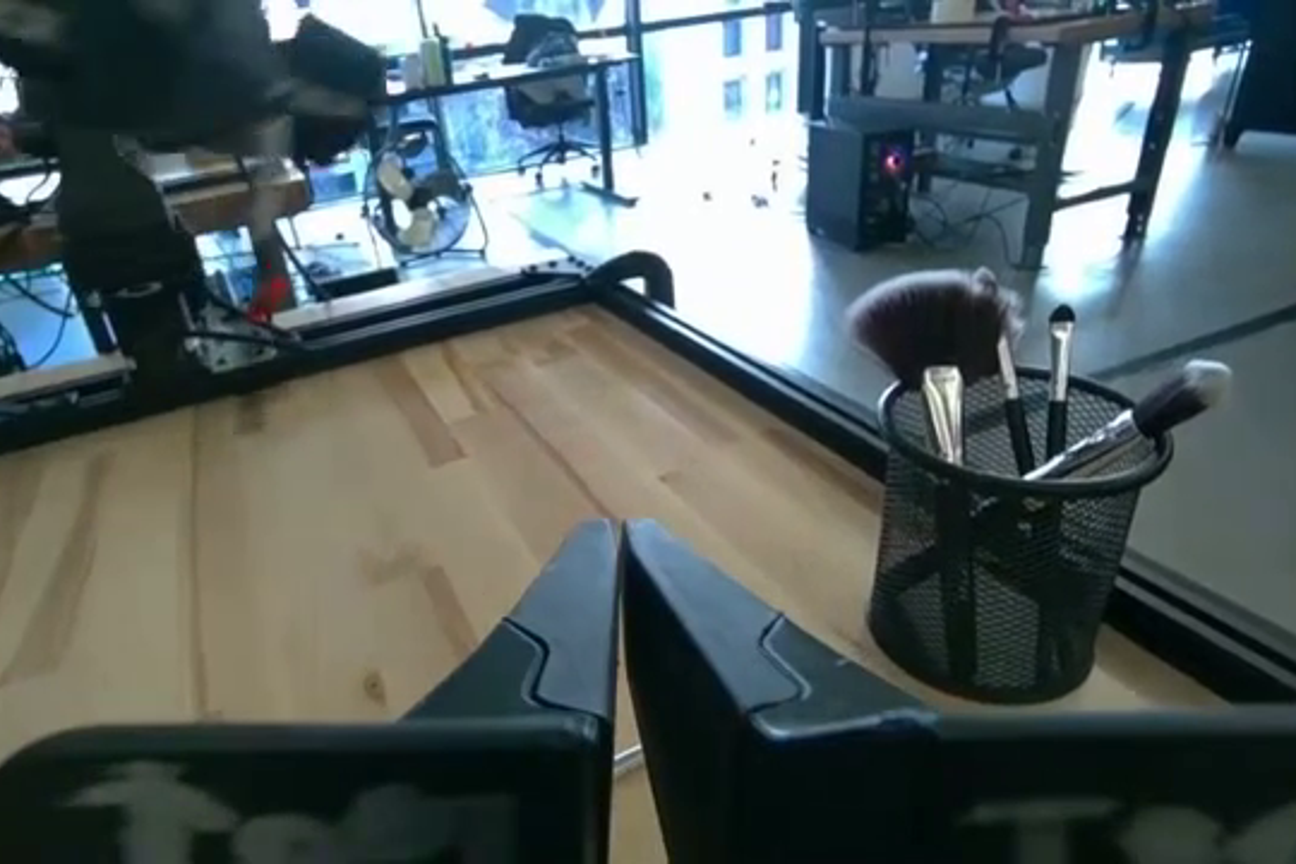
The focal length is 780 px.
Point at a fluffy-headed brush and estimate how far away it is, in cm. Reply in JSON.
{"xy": [934, 315], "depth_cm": 30.2}
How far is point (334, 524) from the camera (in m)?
0.440
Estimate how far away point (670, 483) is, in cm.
44.0
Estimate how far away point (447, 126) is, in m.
4.510
